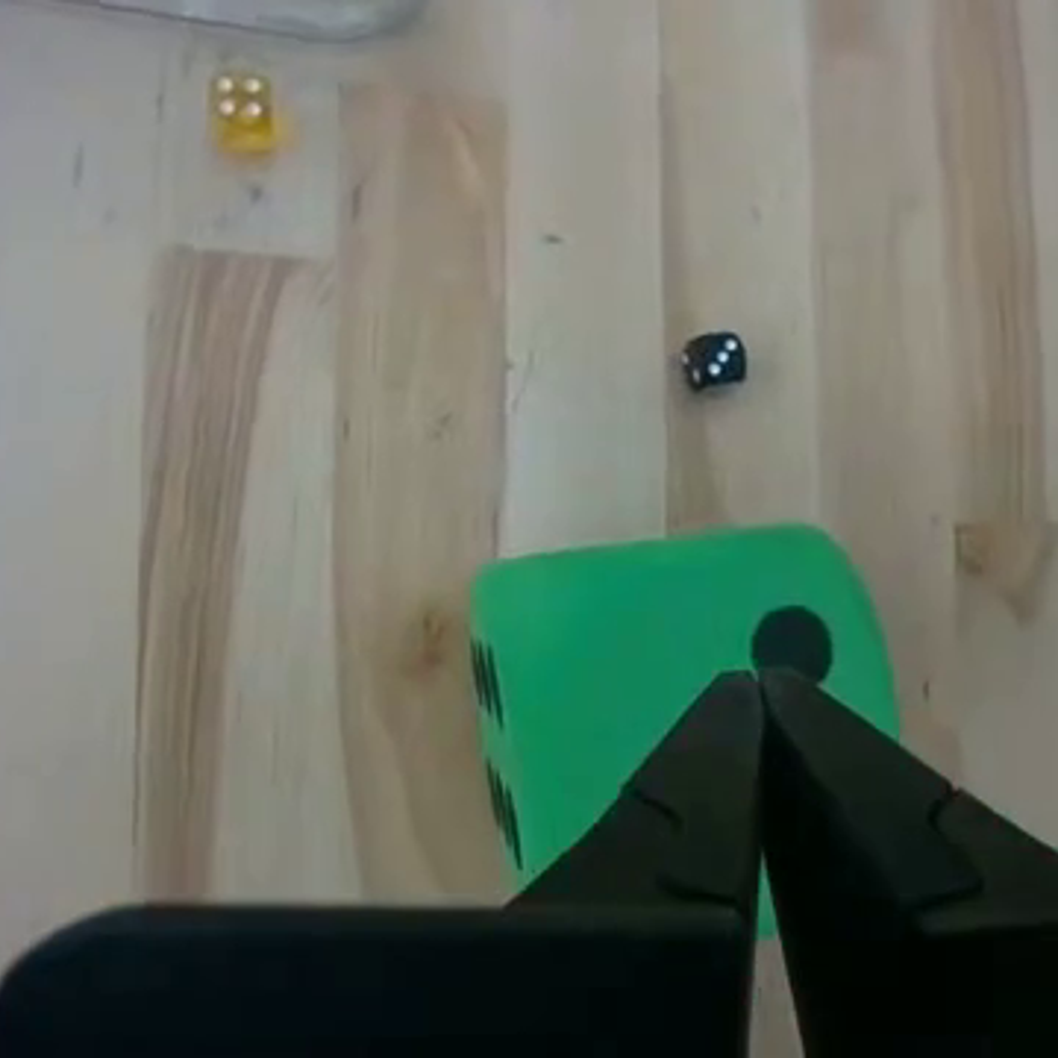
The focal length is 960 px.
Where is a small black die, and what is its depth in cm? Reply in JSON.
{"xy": [712, 357], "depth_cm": 25.6}
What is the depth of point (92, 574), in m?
0.22
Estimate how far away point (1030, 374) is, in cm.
29.8
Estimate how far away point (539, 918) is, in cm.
3.5
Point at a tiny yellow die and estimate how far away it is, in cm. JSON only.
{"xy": [242, 113], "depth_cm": 23.8}
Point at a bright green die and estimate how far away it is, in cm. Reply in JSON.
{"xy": [615, 627], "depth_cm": 17.7}
